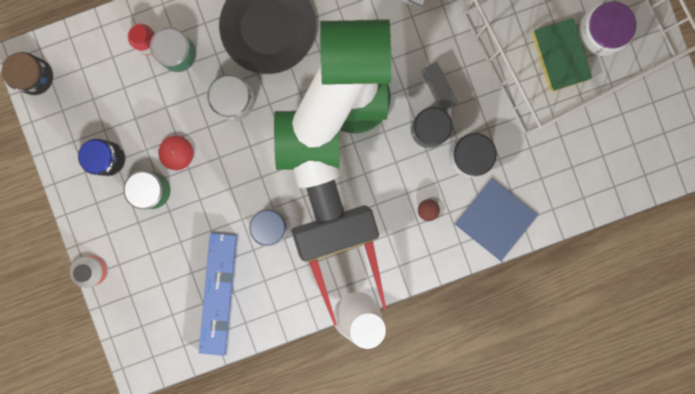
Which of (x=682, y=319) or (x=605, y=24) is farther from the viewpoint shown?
(x=682, y=319)

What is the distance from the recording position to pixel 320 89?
2.15 m

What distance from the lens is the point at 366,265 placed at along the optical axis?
249.2 cm

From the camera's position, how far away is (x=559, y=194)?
249.2 cm

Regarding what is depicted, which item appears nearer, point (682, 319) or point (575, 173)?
point (575, 173)

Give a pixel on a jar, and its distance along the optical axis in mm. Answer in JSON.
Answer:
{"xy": [101, 158], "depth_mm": 2352}

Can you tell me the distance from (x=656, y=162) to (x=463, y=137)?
1.214 ft

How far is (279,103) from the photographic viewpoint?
2493mm

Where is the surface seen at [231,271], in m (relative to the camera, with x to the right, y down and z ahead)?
(-0.203, 0.130, 2.457)

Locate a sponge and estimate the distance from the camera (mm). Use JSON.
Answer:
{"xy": [561, 55], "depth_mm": 2455}

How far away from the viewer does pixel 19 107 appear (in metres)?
2.49

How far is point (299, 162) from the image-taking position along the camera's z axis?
2264 millimetres

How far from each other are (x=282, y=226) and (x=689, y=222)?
4.318 ft

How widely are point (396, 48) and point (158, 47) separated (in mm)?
423

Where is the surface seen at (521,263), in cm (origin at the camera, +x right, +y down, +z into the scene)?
(40.8, 15.7, 329.6)

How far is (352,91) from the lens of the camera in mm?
2131

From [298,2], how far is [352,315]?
22.49 inches

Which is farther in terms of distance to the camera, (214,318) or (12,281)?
(12,281)

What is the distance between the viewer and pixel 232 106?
7.817 ft
